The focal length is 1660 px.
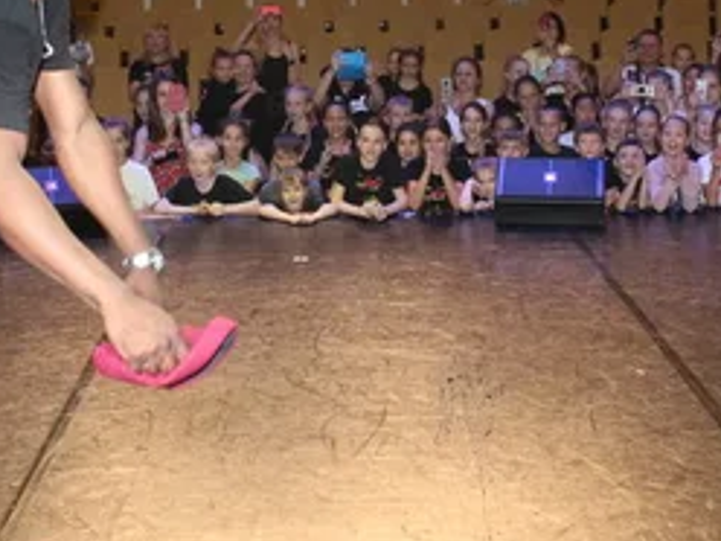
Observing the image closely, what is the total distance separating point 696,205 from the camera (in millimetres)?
8892

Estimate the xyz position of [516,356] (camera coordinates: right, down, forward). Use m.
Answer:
(0.53, 0.29, 5.74)

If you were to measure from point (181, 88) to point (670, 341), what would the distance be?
453 centimetres

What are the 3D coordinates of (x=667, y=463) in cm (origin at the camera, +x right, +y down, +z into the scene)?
(82, 52, 455)

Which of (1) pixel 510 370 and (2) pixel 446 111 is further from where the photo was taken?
(2) pixel 446 111

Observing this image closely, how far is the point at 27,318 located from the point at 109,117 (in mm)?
3319

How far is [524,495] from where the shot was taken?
4310 mm

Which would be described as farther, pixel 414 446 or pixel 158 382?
pixel 414 446

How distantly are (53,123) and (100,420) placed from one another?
2159 mm

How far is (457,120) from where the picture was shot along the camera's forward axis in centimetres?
970

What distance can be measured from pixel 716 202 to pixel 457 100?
1.79 meters

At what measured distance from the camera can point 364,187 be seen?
8834 millimetres

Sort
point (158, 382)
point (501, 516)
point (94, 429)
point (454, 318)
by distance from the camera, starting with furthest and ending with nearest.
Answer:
point (454, 318), point (94, 429), point (501, 516), point (158, 382)

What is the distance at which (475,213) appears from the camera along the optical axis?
8.92 m

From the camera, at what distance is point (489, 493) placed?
4.34 meters

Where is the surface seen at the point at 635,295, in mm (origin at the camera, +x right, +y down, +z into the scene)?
(1104, 96, 6765)

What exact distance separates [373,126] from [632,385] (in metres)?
3.63

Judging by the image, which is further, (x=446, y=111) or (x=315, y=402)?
(x=446, y=111)

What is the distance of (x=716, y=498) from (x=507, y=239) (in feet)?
12.9

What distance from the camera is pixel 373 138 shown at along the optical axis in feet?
28.6

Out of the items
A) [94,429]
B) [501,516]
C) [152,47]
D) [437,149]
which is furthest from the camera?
[152,47]

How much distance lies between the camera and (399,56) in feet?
33.5

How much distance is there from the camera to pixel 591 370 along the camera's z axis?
5541 millimetres
